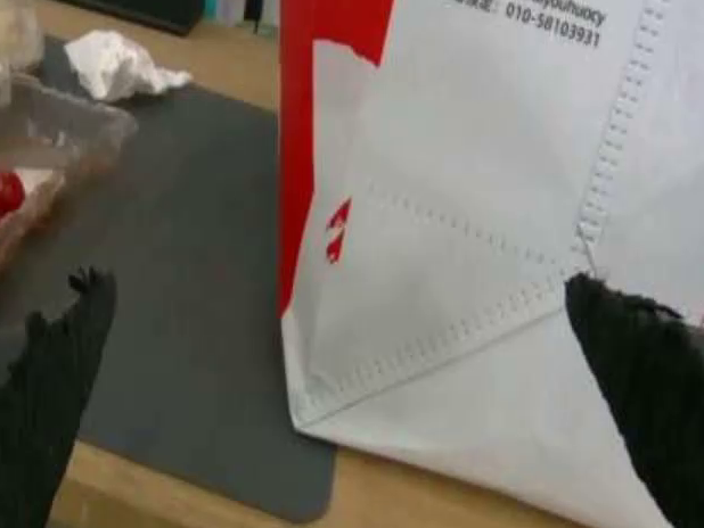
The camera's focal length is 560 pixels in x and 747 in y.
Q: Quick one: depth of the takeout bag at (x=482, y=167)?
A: Its depth is about 21.3 cm.
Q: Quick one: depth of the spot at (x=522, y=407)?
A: Its depth is about 24.5 cm.
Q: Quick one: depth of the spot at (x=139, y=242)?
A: Its depth is about 34.6 cm.
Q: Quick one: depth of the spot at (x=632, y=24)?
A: Its depth is about 19.5 cm.
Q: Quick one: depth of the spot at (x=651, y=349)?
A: Its depth is about 10.3 cm.
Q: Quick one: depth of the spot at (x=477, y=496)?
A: Its depth is about 27.6 cm.
